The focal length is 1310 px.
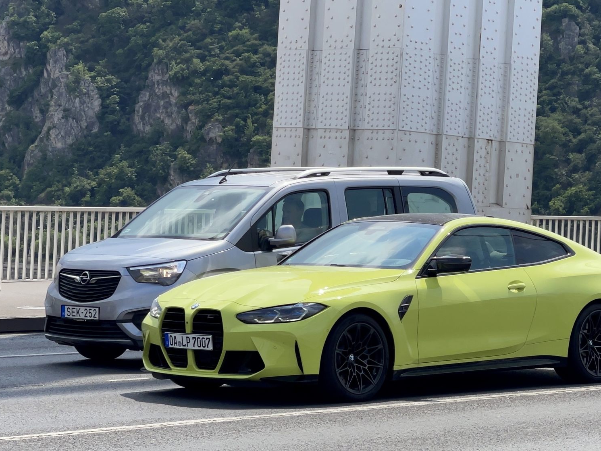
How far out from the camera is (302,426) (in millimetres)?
8333

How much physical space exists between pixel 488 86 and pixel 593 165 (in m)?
54.2

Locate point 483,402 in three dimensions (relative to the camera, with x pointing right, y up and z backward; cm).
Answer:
(135, -131, -968)

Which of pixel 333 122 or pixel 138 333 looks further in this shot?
pixel 333 122

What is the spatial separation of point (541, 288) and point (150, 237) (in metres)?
3.93

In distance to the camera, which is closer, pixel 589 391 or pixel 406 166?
pixel 589 391

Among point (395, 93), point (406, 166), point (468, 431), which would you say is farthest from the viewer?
point (395, 93)

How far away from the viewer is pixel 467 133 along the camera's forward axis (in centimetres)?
2395

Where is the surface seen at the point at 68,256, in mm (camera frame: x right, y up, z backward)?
(-2086, -281, -11785)

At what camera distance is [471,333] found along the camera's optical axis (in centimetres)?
992

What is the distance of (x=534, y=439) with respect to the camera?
8.03m

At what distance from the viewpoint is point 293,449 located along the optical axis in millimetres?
7505

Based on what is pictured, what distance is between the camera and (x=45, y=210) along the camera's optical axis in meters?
21.2

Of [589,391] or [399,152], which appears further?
[399,152]

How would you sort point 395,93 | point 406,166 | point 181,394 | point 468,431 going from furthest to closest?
point 395,93, point 406,166, point 181,394, point 468,431

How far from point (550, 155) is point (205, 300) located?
69.4 meters

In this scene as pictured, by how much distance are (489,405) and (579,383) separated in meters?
1.65

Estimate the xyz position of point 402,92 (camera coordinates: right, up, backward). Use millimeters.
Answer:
(1726, 2240, -22147)

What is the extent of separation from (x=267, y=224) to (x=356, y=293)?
3.06m

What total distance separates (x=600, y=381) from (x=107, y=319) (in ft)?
13.9

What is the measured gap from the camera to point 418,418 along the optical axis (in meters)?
8.79

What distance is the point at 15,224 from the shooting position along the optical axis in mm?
20809

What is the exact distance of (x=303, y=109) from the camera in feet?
76.1
